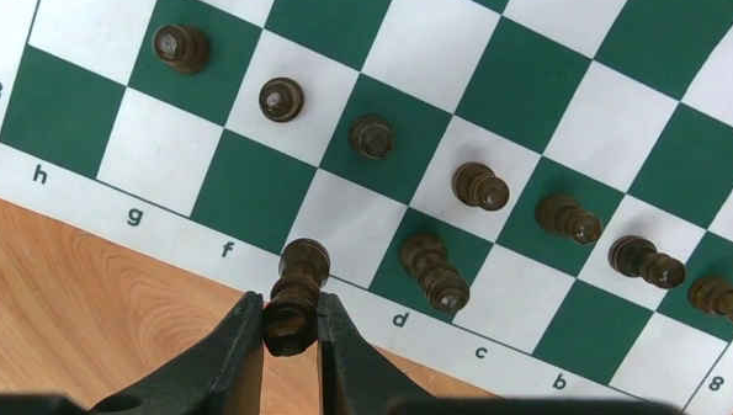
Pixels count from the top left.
From where this photo was taken, how far away is the spot at (x=332, y=379)? Answer in a sentence. -> The depth at the spot at (x=332, y=379) is 85 mm.
From where this photo was taken, how far away is the spot at (x=675, y=275)? Answer in a sentence. -> The depth at the spot at (x=675, y=275) is 191 mm.
From where this photo was taken, how far away is the spot at (x=264, y=70)? Answer in a sentence. -> The depth at the spot at (x=264, y=70) is 187 mm.
From where this photo was taken, how far away is the spot at (x=200, y=218)? Answer in a sentence. -> The depth at the spot at (x=200, y=218) is 195 mm.
